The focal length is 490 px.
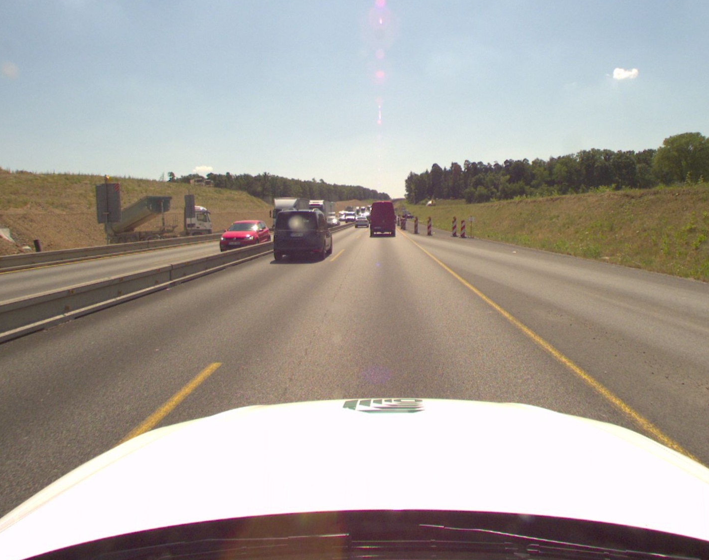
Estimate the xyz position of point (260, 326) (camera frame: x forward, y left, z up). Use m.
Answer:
(7.01, 1.29, -0.61)

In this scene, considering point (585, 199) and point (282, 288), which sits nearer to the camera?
point (282, 288)

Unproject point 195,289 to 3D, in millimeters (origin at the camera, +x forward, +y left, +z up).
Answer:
(10831, 3407, -167)

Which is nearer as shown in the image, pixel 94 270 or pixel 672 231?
pixel 94 270

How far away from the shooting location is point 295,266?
15.3 meters

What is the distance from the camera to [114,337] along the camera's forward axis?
656 cm

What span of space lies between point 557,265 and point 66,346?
12.6m

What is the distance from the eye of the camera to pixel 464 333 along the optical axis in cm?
642

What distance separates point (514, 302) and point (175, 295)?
6.61 m

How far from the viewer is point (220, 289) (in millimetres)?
10970

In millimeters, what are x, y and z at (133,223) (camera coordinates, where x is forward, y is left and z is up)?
(46431, 20691, 5397)

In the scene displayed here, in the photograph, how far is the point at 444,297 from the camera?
9.14 m

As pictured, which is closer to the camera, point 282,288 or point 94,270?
point 282,288

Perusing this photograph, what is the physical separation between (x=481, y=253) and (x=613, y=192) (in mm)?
13890

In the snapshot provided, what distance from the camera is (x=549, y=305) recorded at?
8.13 m

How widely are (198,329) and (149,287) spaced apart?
414 cm

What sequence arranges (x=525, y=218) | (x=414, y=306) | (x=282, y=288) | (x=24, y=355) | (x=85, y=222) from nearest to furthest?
(x=24, y=355), (x=414, y=306), (x=282, y=288), (x=525, y=218), (x=85, y=222)

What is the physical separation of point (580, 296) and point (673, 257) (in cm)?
993

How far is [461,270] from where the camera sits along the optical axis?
13.4 m

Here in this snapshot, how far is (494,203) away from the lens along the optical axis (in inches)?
2266

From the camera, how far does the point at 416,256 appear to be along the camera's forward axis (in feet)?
59.4

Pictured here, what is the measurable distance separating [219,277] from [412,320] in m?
7.30

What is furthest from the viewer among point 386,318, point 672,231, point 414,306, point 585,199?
point 585,199
